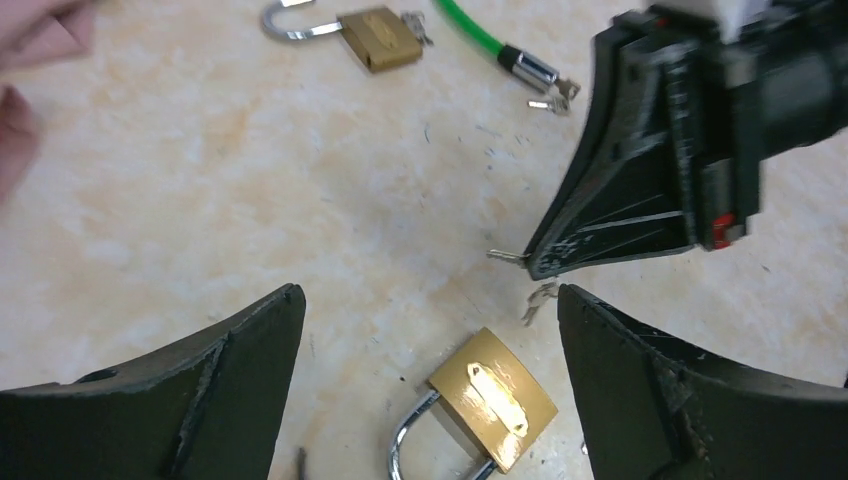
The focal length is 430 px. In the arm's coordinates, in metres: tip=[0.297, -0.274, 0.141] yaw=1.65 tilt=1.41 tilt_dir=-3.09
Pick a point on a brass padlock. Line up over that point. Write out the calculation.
Brass padlock: pixel (487, 387)
Going straight down, the gripper lands at: (396, 381)
Error right in the image ≈ 0.052 m
Error up in the image ≈ -0.005 m
Image right, in the arm's axes = (cos(yaw), sin(yaw)) = (cos(1.65), sin(1.65)) = (-0.079, 0.997)
Image up, in the arm's axes = (-sin(yaw), cos(yaw)) = (-0.997, -0.079)
Move = error right · image right + error up · image up = 0.052 · (-0.079, 0.997) + (-0.005) · (-0.997, -0.079) = (0.001, 0.052) m
Target = tip + move = (0.297, -0.274) + (0.001, 0.052) = (0.298, -0.222) m
Length of the move = √(0.001² + 0.052²) = 0.052 m
Lined up before moving (within 0.02 m)? 0.052 ≥ 0.02, so no
